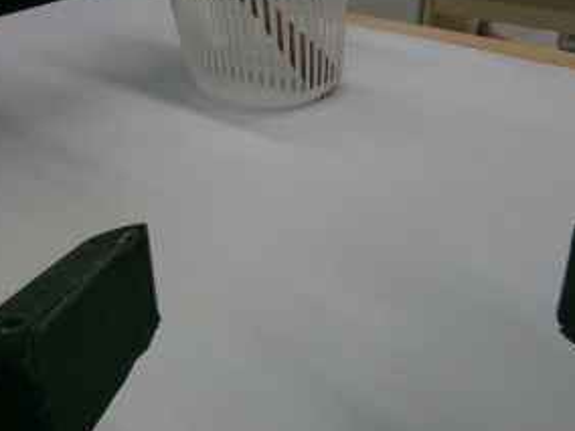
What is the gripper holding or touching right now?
Nothing
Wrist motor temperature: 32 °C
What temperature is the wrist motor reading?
The wrist motor is reading 32 °C.
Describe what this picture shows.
A white slatted plastic basket with something brownish inside stands on a white surface, with the dark fingers of a gripper in the foreground.
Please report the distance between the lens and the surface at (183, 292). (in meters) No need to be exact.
About 0.20m.
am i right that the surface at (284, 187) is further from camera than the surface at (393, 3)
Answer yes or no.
No.
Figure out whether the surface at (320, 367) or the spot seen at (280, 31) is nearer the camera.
The surface at (320, 367).
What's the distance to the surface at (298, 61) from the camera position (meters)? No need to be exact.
About 0.30m.
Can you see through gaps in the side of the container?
Yes, its side has slits that show what is inside.
